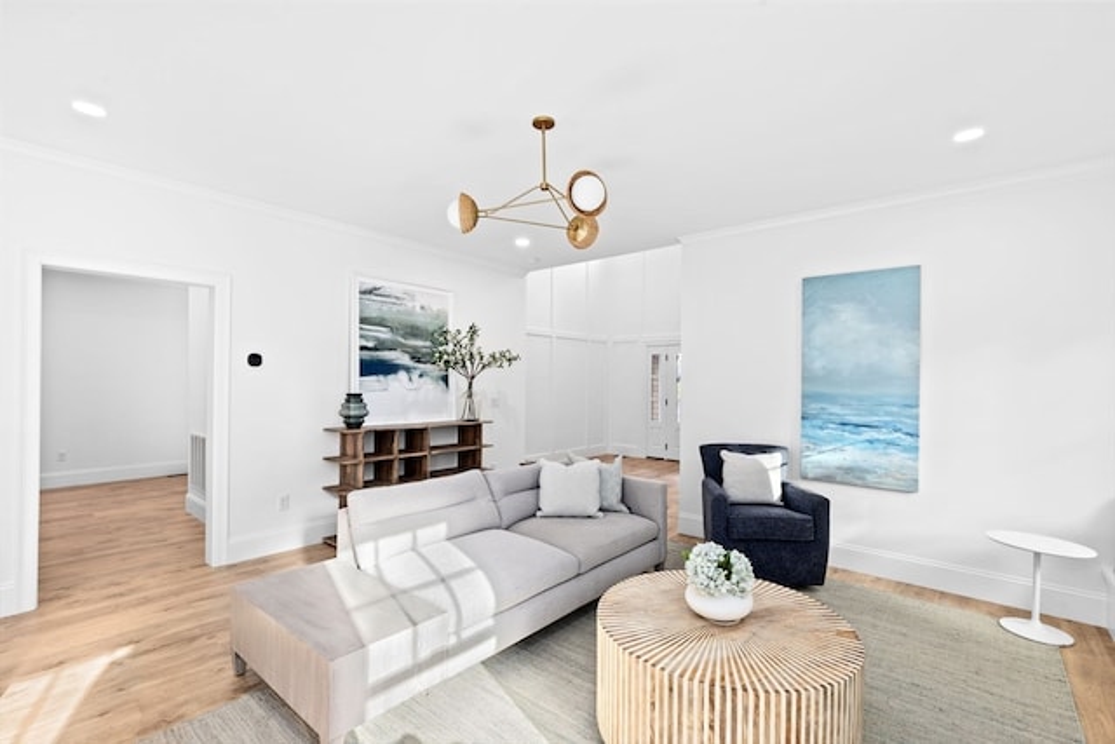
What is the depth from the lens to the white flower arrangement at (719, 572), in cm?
211.7
